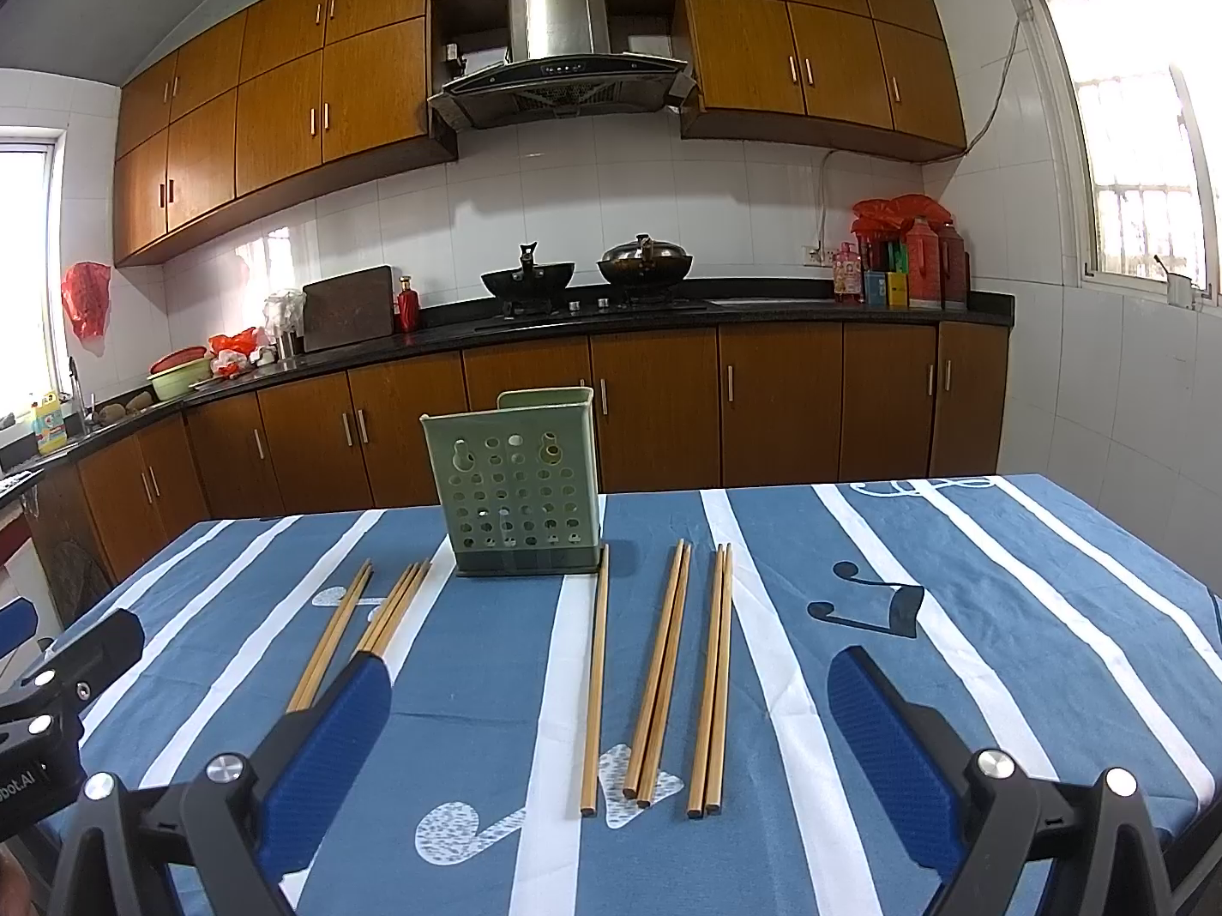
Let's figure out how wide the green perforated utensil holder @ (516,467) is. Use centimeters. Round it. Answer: 13 centimeters.
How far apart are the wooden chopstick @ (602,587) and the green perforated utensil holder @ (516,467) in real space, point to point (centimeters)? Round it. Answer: 11 centimeters.
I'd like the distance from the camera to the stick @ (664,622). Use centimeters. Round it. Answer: 36 centimeters.
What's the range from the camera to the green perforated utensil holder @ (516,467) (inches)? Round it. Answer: 16 inches.
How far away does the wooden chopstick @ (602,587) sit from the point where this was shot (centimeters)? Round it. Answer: 41 centimeters.
